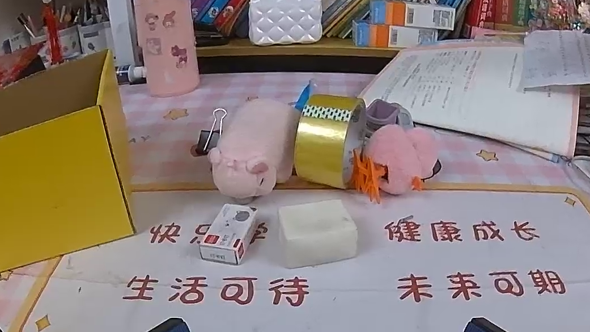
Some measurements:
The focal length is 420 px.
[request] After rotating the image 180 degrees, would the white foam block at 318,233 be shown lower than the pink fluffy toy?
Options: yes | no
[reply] no
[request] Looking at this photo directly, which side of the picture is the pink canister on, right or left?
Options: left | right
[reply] left
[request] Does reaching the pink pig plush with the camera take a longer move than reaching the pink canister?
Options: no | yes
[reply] no
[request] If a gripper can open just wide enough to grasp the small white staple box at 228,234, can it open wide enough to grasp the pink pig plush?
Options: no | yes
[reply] no
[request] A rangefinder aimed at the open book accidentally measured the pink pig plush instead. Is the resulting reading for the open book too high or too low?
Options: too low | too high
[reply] too low
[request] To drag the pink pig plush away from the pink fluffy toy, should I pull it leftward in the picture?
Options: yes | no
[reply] yes
